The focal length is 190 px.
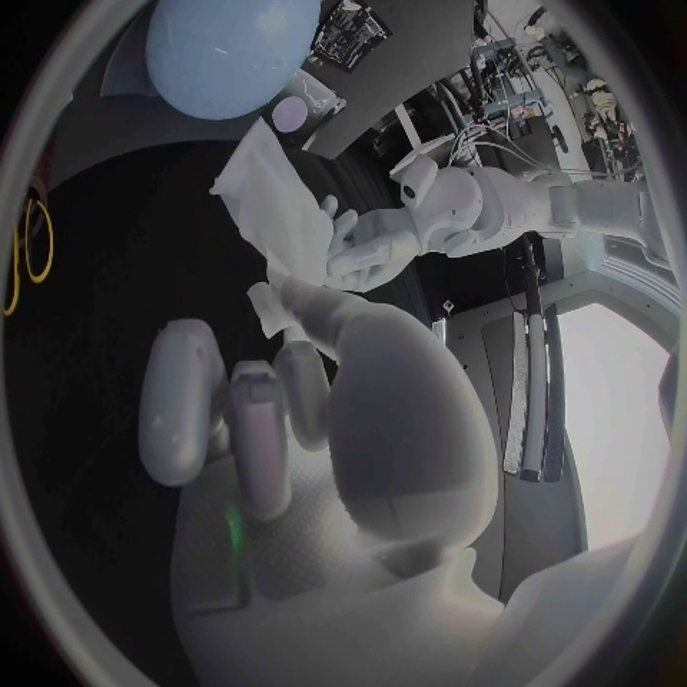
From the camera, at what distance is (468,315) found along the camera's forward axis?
97.37 inches

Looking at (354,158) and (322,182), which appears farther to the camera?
(354,158)

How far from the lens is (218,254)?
509mm

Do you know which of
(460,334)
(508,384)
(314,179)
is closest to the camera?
(314,179)

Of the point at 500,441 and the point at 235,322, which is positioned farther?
the point at 500,441

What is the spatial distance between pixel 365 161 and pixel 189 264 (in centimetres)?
225.1

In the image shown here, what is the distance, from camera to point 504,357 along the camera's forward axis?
5.237ft

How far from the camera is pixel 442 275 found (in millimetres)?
2535

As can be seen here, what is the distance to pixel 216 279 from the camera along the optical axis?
1.644 ft

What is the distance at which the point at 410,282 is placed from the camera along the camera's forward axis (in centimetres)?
217.2

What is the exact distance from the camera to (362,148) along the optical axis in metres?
1.943

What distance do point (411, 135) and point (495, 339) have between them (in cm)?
194.7

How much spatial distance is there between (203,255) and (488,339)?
263.6 cm

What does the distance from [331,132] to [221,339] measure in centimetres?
60.8

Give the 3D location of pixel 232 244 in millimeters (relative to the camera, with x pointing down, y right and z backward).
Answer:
(-265, -353, -554)

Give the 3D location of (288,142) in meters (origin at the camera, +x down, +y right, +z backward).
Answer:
(-0.414, -0.129, -0.384)

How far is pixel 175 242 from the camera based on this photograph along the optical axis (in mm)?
396

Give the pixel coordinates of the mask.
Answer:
[278,208]
